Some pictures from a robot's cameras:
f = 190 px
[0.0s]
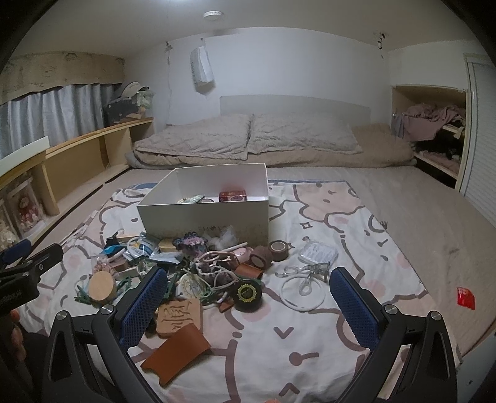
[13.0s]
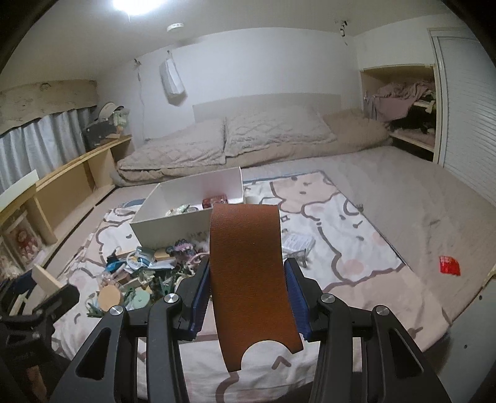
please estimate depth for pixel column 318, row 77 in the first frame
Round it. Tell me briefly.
Roughly 105 centimeters.
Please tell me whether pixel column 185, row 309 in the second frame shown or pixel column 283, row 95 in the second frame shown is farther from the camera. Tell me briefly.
The farther one is pixel column 283, row 95 in the second frame shown.
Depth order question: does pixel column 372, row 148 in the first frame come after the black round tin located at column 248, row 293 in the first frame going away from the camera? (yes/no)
yes
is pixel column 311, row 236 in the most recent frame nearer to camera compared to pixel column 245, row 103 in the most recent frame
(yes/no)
yes
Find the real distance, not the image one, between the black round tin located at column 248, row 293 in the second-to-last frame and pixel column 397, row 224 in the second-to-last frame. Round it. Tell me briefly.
I get 49 centimeters.
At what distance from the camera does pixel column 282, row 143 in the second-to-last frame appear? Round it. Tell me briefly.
Roughly 98 centimeters from the viewpoint.
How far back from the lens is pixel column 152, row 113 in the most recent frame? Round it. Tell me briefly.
Roughly 119 centimeters from the viewpoint.
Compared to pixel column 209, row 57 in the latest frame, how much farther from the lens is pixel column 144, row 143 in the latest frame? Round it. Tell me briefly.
The gap is 29 centimeters.
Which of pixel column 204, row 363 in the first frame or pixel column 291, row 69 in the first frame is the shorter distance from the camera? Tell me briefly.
Pixel column 204, row 363 in the first frame.
